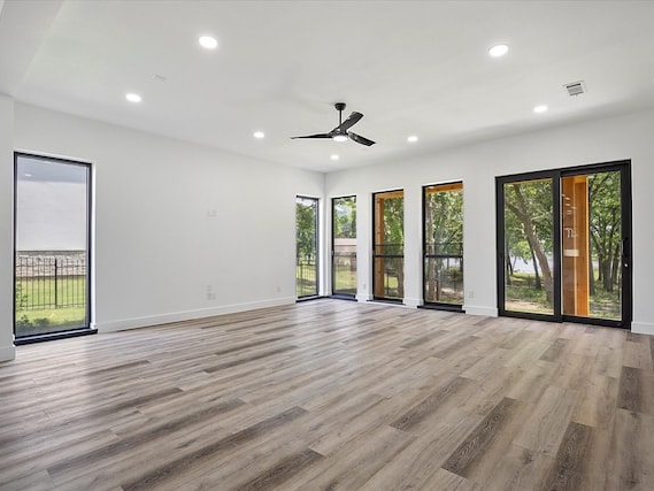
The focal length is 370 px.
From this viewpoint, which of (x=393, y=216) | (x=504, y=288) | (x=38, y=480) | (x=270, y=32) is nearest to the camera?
(x=38, y=480)

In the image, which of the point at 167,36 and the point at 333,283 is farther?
the point at 333,283

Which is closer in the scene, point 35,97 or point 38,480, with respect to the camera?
point 38,480

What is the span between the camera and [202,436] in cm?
225

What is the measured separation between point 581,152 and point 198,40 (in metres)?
5.26

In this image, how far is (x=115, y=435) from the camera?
7.43 feet

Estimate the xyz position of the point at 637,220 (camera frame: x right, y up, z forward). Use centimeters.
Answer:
(413, 34, 489)

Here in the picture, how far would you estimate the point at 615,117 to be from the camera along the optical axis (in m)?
5.03

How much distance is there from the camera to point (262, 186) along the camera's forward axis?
720 cm

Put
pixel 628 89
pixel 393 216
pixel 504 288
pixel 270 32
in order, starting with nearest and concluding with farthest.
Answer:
pixel 270 32, pixel 628 89, pixel 504 288, pixel 393 216

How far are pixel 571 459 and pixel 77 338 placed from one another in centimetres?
531

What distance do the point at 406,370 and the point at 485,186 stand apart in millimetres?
4061

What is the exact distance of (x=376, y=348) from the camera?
416 cm

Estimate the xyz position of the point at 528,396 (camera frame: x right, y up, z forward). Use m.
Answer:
(1.54, -1.16, 2.82)

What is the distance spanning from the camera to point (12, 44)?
3.00 m

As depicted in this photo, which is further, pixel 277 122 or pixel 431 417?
pixel 277 122

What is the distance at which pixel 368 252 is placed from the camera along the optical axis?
7.94 metres

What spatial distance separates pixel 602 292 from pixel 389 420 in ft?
15.0

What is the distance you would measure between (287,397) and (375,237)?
18.0 feet

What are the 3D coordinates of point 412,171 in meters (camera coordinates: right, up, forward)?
(1.66, 1.44, 7.21)

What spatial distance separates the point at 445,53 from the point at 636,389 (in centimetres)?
325

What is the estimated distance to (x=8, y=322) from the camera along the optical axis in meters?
3.88

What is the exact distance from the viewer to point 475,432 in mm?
2273
